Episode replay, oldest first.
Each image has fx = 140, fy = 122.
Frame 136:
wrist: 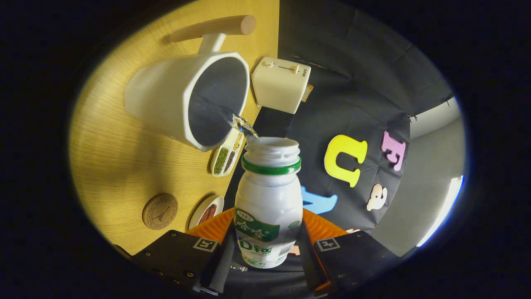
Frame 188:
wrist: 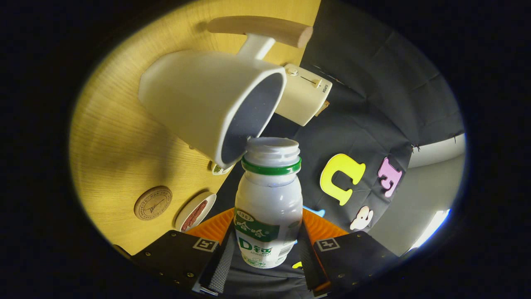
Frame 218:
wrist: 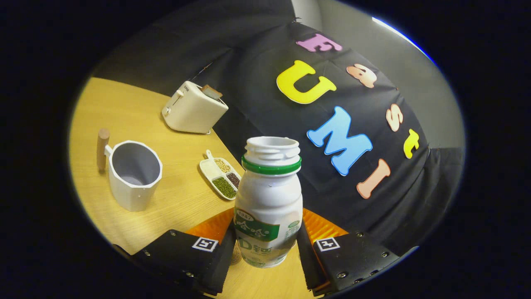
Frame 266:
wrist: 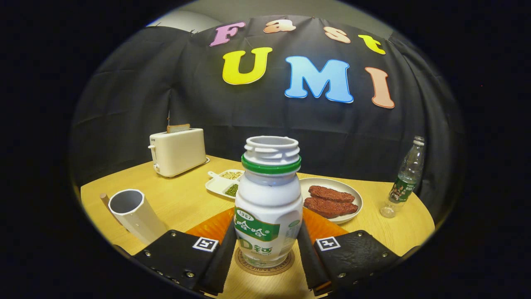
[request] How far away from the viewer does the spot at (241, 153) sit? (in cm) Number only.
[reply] 73.8
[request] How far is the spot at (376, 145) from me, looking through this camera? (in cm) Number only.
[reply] 52.4
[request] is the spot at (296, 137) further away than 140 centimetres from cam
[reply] No
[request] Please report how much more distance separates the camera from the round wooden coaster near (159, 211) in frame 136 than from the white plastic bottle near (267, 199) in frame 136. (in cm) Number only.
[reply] 5.2
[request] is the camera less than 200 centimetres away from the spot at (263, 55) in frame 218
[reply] Yes
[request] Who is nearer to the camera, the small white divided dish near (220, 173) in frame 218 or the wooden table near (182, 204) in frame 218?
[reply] wooden table
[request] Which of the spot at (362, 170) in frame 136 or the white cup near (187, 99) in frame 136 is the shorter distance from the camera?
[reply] white cup near (187, 99) in frame 136
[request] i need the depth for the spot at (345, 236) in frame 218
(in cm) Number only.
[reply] 6.7
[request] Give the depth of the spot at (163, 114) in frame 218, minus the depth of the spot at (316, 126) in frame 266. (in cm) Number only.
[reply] -26.5
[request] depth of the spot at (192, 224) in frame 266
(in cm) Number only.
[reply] 19.8
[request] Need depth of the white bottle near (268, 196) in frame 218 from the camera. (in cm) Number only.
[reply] 8.2
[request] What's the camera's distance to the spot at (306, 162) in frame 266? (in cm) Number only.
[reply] 64.9
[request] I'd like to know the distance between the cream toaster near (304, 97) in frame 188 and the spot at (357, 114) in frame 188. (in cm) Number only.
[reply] 77.0
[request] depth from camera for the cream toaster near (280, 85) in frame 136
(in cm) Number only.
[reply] 31.7
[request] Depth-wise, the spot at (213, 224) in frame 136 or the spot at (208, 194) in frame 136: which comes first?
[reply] spot at (213, 224) in frame 136
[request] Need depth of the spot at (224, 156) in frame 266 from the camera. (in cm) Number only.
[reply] 77.8
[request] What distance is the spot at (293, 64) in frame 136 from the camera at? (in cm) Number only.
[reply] 30.1
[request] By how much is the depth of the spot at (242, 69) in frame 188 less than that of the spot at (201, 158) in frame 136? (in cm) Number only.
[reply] 21.9
